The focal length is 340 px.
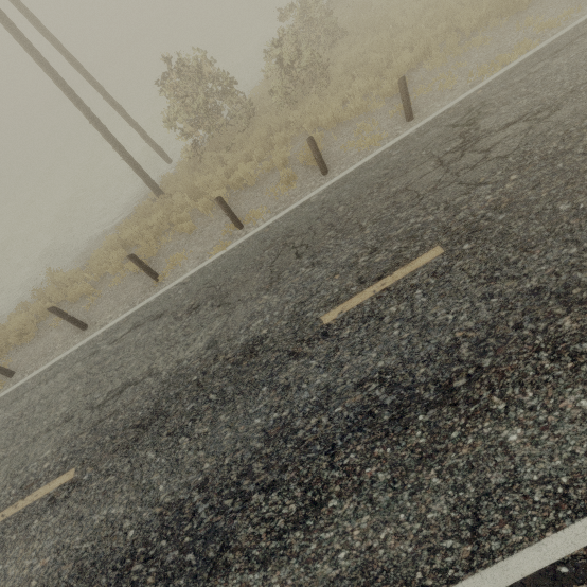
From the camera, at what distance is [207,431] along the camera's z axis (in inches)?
210

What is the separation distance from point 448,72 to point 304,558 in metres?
10.9

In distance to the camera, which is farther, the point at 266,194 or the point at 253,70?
the point at 253,70

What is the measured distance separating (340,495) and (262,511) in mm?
1069

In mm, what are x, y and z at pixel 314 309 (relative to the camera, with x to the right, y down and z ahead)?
(369, 286, 5796)

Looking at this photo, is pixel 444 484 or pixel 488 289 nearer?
pixel 444 484

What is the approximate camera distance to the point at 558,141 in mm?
5510

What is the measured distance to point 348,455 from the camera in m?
4.19

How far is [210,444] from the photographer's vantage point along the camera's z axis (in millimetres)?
5178

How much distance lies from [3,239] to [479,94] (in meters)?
25.5

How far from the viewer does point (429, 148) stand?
7.03 m

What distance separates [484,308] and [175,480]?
5090 millimetres

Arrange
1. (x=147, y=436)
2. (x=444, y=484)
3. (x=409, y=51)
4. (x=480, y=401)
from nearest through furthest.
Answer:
(x=444, y=484), (x=480, y=401), (x=147, y=436), (x=409, y=51)

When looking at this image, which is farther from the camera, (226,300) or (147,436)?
(226,300)

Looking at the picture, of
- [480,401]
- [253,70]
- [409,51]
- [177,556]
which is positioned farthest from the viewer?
[253,70]

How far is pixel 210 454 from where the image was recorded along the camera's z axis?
16.7 ft

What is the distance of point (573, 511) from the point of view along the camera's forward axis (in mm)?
3018

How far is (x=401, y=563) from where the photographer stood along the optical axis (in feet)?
11.1

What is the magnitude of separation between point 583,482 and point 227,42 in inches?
1306

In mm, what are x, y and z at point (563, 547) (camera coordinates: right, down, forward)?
(2466, 2318, 2925)

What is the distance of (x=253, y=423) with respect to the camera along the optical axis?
5047 millimetres

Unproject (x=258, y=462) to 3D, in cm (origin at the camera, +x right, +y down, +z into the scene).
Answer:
(-48, 234, 467)
